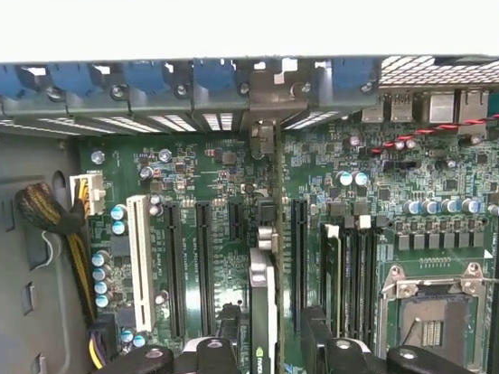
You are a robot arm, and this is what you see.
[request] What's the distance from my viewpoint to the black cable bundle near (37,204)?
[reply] 15.8cm.
